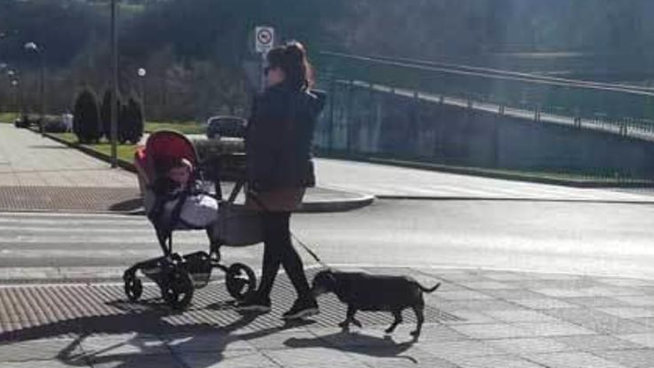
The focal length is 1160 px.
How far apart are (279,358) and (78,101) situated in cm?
4736

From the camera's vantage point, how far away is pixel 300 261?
851 cm

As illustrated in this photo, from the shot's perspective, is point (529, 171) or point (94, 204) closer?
point (94, 204)

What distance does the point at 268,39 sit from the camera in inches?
856

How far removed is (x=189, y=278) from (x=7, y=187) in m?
15.4

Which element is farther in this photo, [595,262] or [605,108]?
[605,108]

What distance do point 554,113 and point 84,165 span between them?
24974 mm

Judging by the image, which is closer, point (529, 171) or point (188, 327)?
point (188, 327)

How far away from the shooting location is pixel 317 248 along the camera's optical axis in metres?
14.5

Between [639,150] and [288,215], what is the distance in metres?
36.8

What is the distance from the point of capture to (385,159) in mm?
46325

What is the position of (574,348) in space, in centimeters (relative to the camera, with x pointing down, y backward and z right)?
(105, -747, 159)

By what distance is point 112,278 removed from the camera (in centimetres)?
1098

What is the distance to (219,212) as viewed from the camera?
28.8 feet

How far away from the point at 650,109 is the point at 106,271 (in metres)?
36.5

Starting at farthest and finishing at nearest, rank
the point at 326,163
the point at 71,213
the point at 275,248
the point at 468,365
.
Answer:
the point at 326,163, the point at 71,213, the point at 275,248, the point at 468,365

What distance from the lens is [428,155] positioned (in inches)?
2277

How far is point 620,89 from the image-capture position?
4768 centimetres

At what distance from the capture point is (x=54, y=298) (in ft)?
30.2

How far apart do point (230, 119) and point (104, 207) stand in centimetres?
3929

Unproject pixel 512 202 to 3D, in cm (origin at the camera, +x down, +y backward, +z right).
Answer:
(38, -2481, 396)

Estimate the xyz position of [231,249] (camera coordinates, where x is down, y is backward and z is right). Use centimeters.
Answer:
(77, -1372, -113)

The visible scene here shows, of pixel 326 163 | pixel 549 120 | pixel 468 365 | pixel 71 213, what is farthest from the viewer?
pixel 549 120
